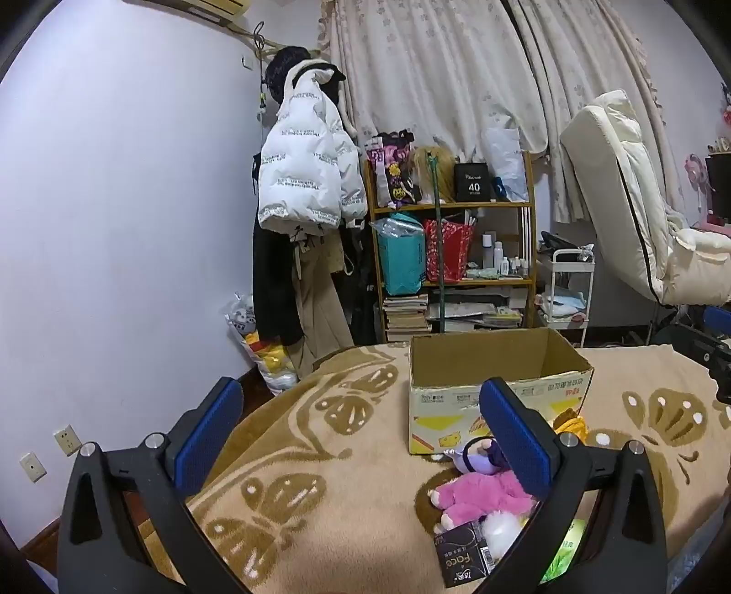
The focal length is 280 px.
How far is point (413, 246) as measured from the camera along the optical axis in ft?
3.58

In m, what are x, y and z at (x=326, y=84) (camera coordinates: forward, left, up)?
(1.017, 0.162, 0.984)

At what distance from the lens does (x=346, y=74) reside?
1.14m

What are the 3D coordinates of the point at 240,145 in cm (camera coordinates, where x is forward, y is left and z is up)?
(114.9, 59.5, 75.0)

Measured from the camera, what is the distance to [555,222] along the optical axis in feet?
3.68

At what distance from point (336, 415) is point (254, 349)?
791 millimetres

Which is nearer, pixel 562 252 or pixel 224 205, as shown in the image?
pixel 562 252

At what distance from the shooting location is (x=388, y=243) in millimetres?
1097

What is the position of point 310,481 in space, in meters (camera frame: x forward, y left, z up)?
(0.304, 0.065, -0.237)

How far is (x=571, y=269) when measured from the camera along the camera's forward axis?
2.721ft

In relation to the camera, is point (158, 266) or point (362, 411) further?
point (158, 266)

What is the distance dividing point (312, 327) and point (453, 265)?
2.150 feet

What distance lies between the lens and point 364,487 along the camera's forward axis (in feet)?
0.94

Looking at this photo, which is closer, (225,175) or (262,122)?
(225,175)

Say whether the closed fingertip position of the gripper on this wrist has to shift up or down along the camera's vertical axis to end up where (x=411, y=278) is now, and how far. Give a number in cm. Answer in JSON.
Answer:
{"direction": "up", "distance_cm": 11.4}

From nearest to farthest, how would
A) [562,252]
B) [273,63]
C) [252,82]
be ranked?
[562,252], [273,63], [252,82]

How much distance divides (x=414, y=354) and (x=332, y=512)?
26.1 cm

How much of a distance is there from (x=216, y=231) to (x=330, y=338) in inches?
27.22

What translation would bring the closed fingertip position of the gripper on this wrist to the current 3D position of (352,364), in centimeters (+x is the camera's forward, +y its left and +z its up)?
(49.1, 1.9, -11.3)

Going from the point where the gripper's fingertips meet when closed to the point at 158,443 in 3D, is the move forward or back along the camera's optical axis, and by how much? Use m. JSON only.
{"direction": "back", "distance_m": 0.073}

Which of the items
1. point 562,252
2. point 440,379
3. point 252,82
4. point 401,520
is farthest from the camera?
point 252,82

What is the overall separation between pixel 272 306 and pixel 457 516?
0.99 m

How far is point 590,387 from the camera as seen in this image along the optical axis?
1.208 feet

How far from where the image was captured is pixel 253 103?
1176 mm

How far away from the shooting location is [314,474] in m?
0.32

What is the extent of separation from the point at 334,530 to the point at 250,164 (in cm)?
145.0

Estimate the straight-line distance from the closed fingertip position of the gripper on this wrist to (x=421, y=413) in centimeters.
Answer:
20.3
